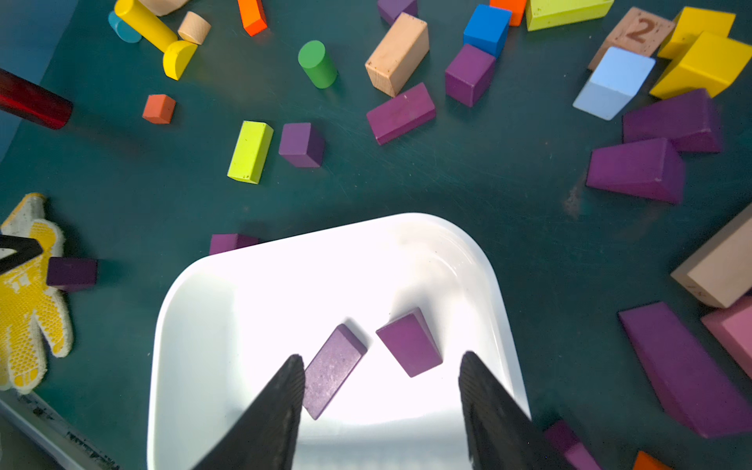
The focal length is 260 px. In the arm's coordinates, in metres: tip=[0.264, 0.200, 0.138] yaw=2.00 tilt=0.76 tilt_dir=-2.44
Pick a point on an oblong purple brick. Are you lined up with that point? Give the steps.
Oblong purple brick: at (408, 110)
Going straight down, the gripper lands at: (411, 337)
Gap right in the image ≈ 0.001 m
Gap up in the image ≈ 0.179 m
Image right, in the arm's axes = (cos(yaw), sin(yaw)) = (cos(2.00), sin(2.00)) = (-0.416, 0.909)
Image up, in the arm's axes = (-sin(yaw), cos(yaw)) = (-0.909, -0.416)
Move = gap right × image right + gap up × image up = 0.001 × (-0.416, 0.909) + 0.179 × (-0.909, -0.416) = (-0.163, -0.074) m
New position = tip + move = (0.264, 0.200) + (-0.163, -0.074) = (0.101, 0.126) m
Distance to move = √((-0.163)² + (-0.074)²) = 0.179 m
Lined up (within 0.02 m)? 0.179 ≥ 0.02, so no
